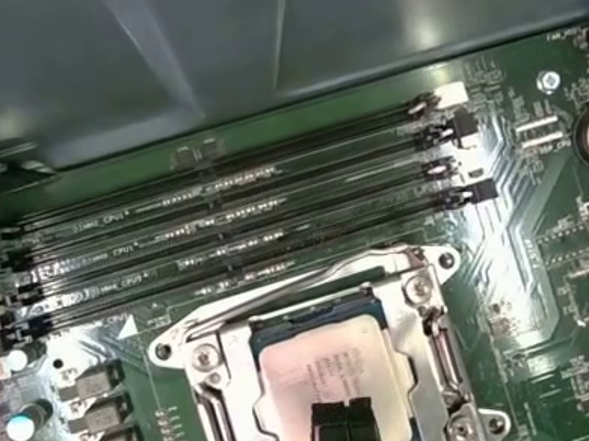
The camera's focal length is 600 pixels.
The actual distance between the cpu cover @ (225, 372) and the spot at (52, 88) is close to 106 millimetres.
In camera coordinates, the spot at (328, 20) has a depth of 122 millimetres.
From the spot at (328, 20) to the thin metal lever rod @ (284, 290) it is 93 millimetres.
